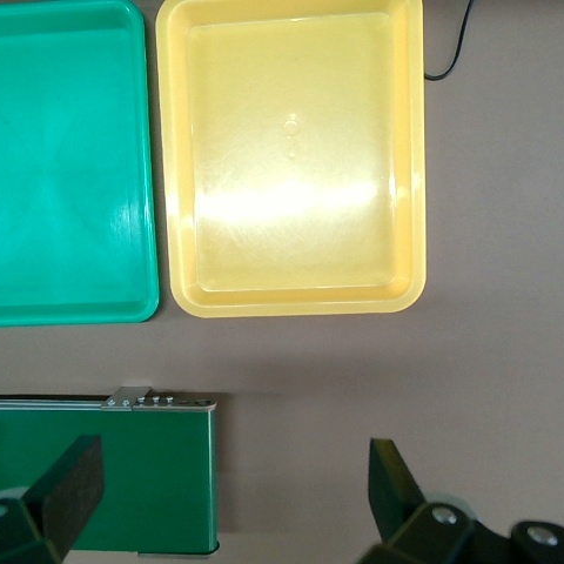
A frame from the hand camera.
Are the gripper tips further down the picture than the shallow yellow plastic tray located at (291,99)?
Yes.
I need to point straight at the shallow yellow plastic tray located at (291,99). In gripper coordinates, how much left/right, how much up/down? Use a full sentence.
To center the shallow yellow plastic tray located at (291,99) on the tool axis, the gripper moves 37 millimeters to the right and 217 millimeters up.
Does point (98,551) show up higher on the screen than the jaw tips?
No.
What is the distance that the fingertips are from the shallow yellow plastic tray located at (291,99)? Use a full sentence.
The distance from the fingertips to the shallow yellow plastic tray is 407 millimeters.
